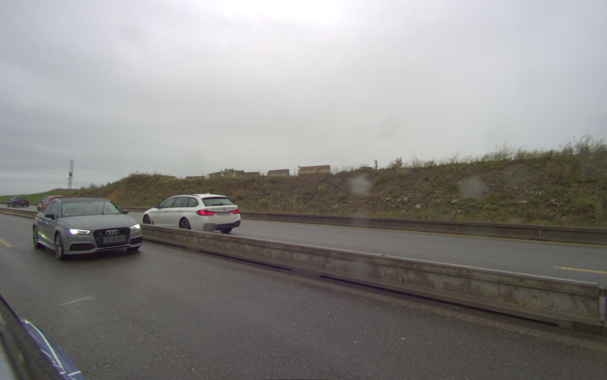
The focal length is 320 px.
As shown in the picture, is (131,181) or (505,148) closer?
(505,148)

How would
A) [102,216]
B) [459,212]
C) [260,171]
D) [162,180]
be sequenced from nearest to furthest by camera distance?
1. [102,216]
2. [459,212]
3. [260,171]
4. [162,180]

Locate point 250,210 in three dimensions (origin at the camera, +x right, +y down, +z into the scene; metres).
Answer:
(-1.46, 0.63, 9.56)

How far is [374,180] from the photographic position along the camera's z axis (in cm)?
2429

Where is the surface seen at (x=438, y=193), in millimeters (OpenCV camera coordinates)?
(8830, 274, 19922)

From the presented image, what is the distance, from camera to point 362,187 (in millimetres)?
24344

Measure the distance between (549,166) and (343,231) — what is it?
1363cm

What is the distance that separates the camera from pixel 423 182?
21321 millimetres

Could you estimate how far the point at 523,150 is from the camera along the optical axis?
19.3m

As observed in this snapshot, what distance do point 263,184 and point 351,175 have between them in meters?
8.97

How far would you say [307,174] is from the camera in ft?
102

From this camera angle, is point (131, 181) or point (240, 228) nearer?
point (240, 228)

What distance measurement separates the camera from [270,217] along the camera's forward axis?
1040 centimetres

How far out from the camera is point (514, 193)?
17.1m

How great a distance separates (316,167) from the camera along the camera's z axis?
31177mm

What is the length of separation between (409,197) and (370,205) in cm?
267

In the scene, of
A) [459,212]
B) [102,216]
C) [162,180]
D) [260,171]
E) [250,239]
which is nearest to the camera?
[102,216]

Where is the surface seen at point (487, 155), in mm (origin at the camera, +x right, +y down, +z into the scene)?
(12295, -2085, 20551)

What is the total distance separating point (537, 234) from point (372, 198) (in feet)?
41.8

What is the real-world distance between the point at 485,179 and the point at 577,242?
420 inches

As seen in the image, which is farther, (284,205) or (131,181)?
(131,181)

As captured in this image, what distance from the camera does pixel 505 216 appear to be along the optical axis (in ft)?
51.2

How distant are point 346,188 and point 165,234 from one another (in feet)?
57.7
